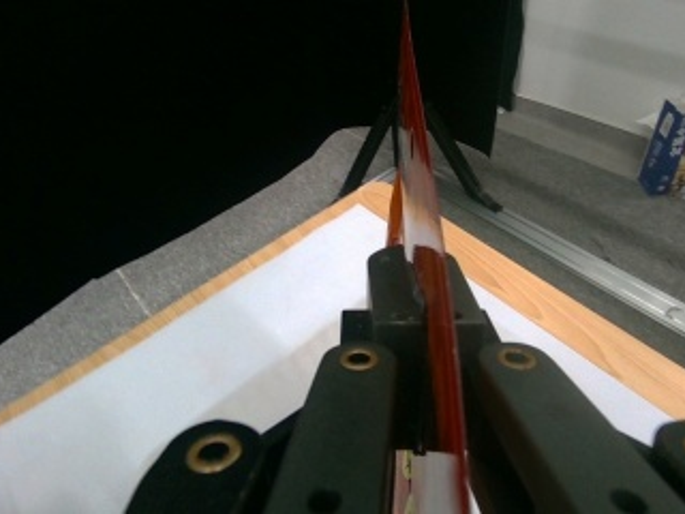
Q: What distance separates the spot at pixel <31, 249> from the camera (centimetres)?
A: 102.6 centimetres from the camera.
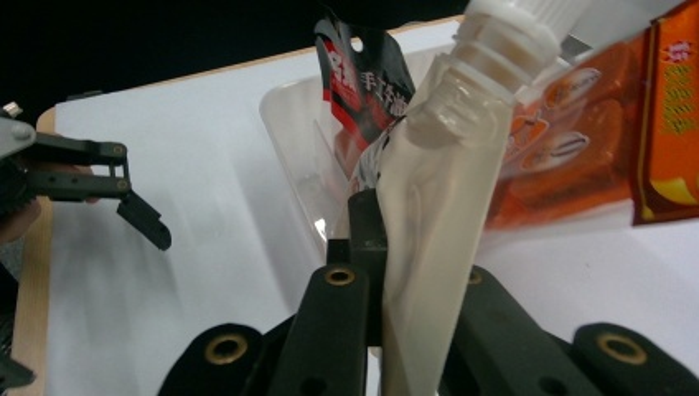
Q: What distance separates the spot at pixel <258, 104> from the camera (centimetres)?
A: 37.5 centimetres from the camera.
